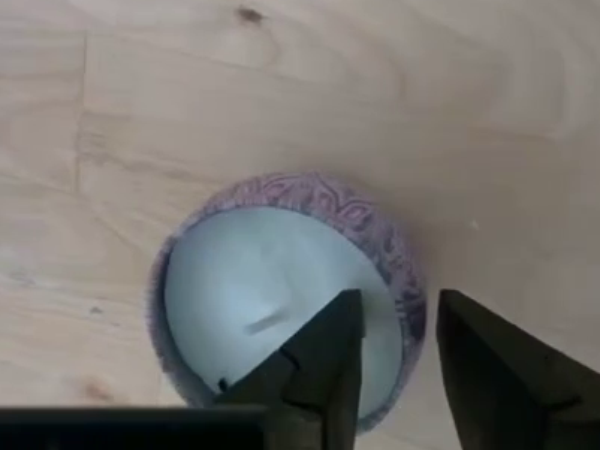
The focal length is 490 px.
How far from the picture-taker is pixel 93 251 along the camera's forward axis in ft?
0.510

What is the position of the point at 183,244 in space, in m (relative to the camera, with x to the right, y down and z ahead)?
(-0.026, 0.004, 0.112)

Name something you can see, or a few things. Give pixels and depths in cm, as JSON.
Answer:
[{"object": "patterned candle tin", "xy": [280, 305], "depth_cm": 10.8}]

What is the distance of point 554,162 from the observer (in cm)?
10.8

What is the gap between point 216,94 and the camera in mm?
130

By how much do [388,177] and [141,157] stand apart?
0.231 feet

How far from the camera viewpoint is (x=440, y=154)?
4.56 inches

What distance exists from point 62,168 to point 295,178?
0.271ft

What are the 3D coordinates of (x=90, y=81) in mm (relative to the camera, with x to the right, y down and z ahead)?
(-58, -40, 141)

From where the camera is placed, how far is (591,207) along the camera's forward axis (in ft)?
0.352

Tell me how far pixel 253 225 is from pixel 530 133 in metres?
0.067

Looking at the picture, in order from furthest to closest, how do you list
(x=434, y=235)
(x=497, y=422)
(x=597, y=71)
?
(x=434, y=235) → (x=597, y=71) → (x=497, y=422)

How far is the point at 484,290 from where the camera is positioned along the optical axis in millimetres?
120

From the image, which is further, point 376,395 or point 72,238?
point 72,238

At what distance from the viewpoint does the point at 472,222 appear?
11.7cm

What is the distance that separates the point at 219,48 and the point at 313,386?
9.4 centimetres

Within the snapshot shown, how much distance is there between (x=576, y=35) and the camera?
0.100 metres

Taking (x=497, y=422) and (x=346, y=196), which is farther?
(x=346, y=196)
